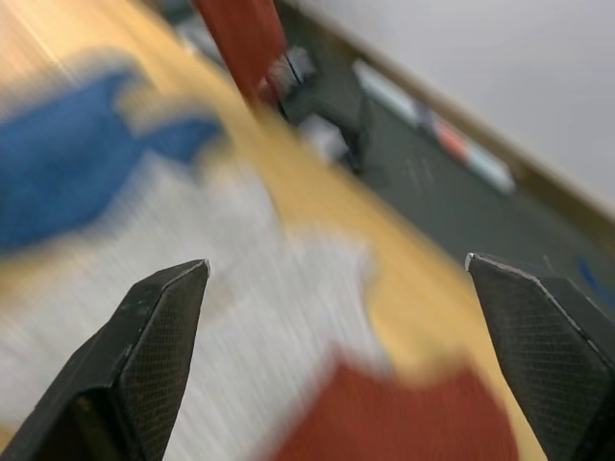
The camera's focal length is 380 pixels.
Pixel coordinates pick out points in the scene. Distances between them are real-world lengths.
1. Give an estimate of the distance between point (44, 215) and point (562, 345).
A straight line from point (44, 215) to point (562, 345) would be 11.4 inches long.
2. Point (73, 359) is how far from the camera?
The distance between the lens and point (73, 359) is 2.4 inches.
3. Roughly how much farther back than point (4, 159) is point (77, 35)?
How much farther point (77, 35) is than point (4, 159) from the camera: 4.0 inches.
